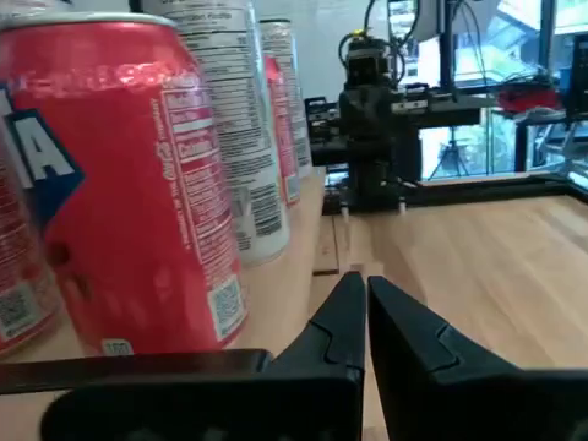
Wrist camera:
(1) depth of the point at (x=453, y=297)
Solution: approx. 17.2 inches
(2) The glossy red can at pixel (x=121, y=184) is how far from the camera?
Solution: approx. 4.9 inches
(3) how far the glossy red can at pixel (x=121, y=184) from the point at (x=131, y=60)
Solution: approx. 1.5 inches
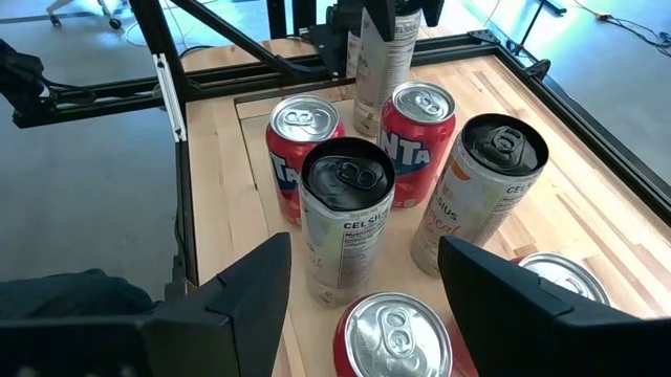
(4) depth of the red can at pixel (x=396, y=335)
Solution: approx. 6.8 inches
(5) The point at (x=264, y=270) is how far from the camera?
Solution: approx. 3.0 inches
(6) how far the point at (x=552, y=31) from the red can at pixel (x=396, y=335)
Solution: approx. 131.3 inches
